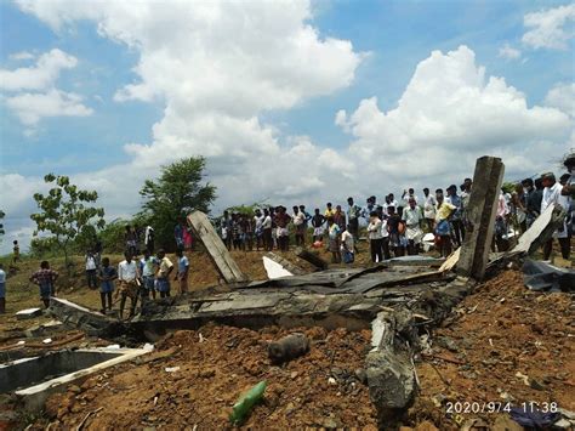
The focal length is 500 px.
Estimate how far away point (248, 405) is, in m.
3.852
